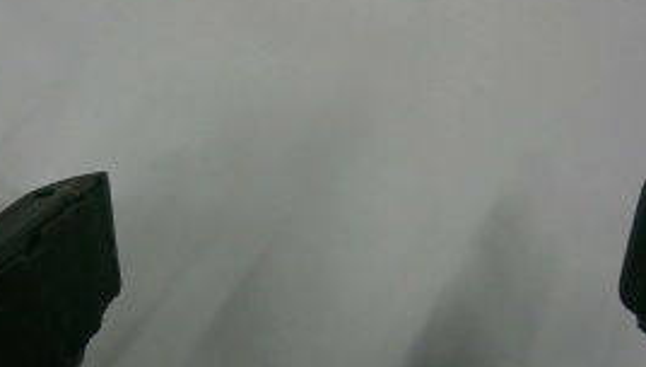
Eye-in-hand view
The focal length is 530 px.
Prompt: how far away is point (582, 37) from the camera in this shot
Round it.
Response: 7 inches

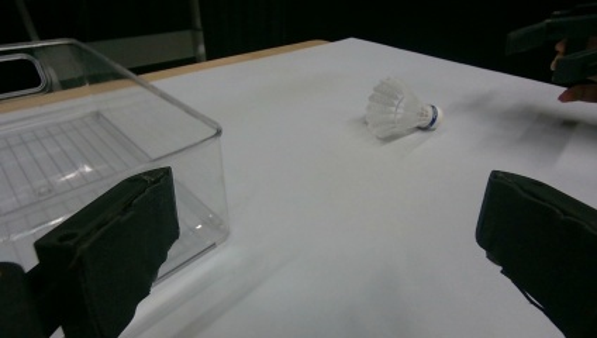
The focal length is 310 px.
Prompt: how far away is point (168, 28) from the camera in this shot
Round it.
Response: 55 inches

